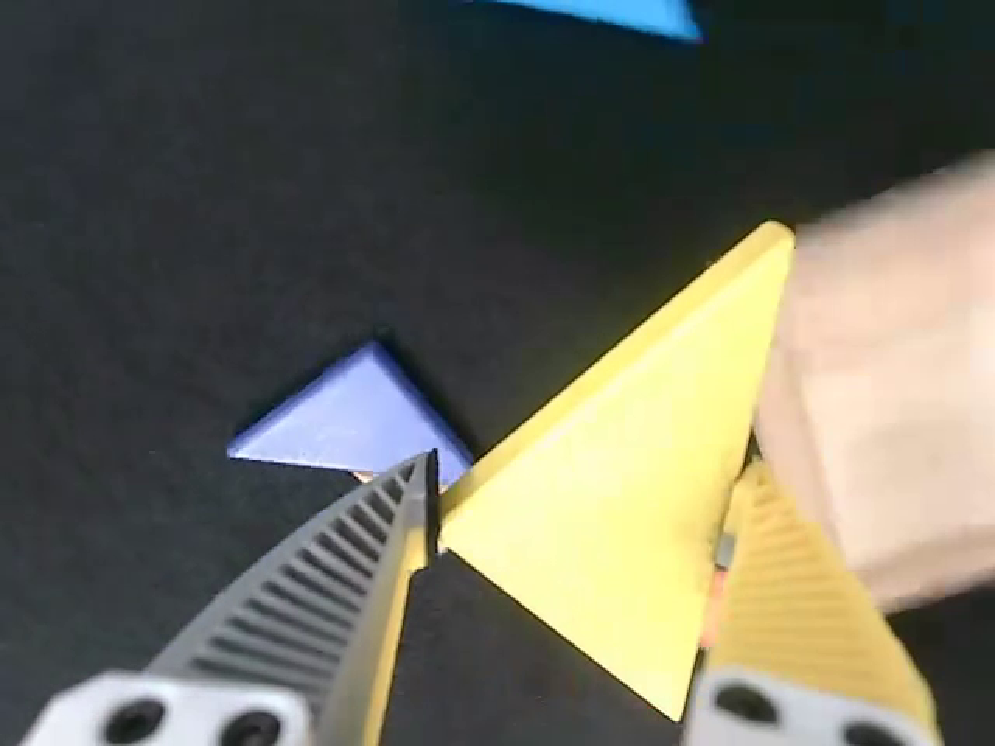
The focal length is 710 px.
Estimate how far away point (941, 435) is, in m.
0.18
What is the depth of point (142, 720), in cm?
7.1
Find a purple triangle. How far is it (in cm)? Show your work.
Position in the image: (350, 417)
Edges: (347, 471), (362, 347)
Size in pixels = √((362 - 347)² + (471 - 347)²) = 125 px
True size ≈ 3.2 cm
Depth = focal length × true size / size in pixels = 710 × 3.2 / 125 = 18.2 cm
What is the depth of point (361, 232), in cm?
15.6
